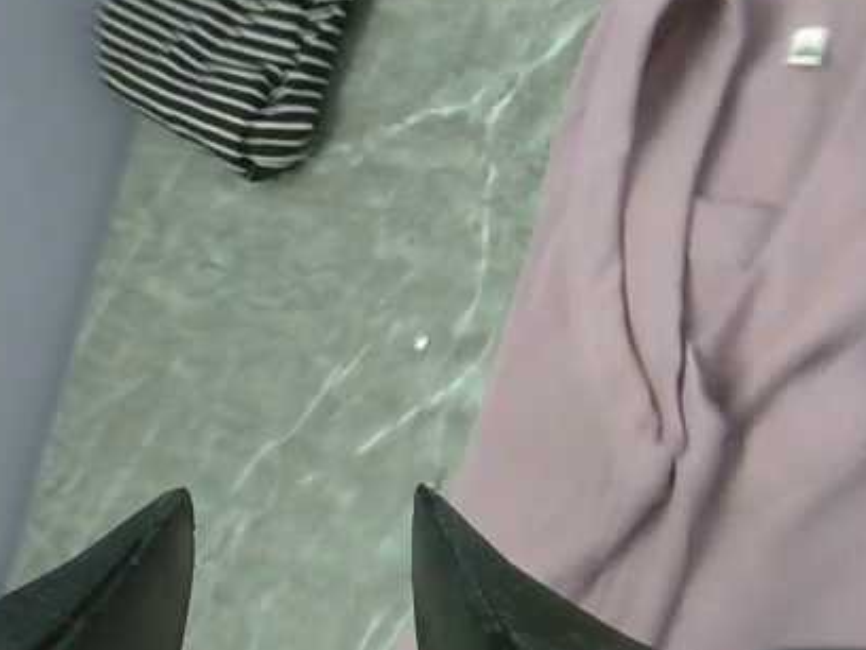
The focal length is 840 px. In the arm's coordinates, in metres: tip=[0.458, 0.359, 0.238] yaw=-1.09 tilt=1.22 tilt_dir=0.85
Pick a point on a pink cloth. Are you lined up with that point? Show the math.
Pink cloth: pixel (724, 449)
Where the gripper would land if lowered straight down: (739, 542)
Error right in the image ≈ -0.002 m
Error up in the image ≈ 0.035 m
Image right, in the arm's axes = (cos(yaw), sin(yaw)) = (cos(-1.09), sin(-1.09)) = (0.462, -0.887)
Image up, in the arm's axes = (-sin(yaw), cos(yaw)) = (0.887, 0.462)
Move = error right × image right + error up × image up = -0.002 × (0.462, -0.887) + 0.035 × (0.887, 0.462) = (0.030, 0.018) m
Target = tip + move = (0.458, 0.359) + (0.030, 0.018) = (0.488, 0.377) m
Length of the move = √(0.030² + 0.018²) = 0.035 m
Lined up (within 0.02 m)? 0.035 ≥ 0.02, so no
